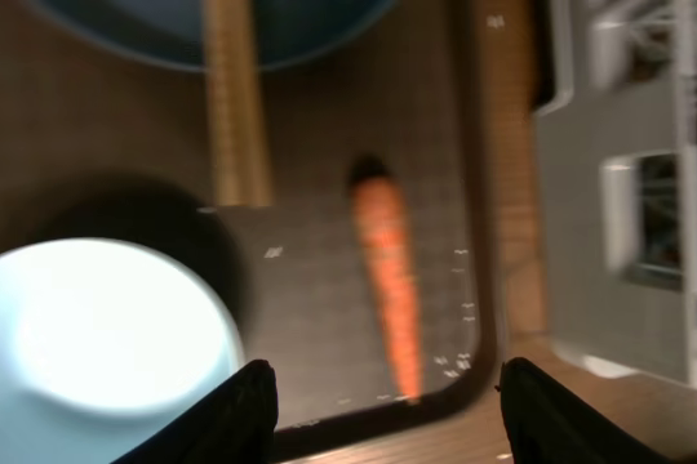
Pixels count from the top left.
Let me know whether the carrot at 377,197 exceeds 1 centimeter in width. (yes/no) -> Yes.
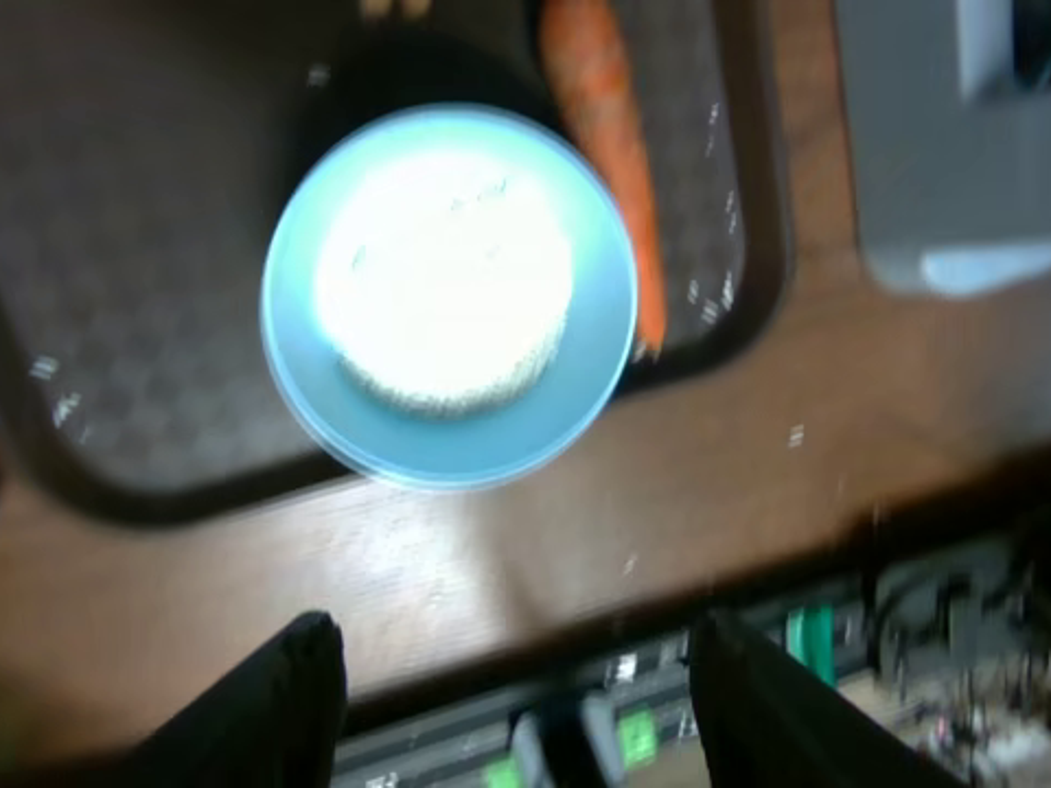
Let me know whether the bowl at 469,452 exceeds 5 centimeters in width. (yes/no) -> Yes.
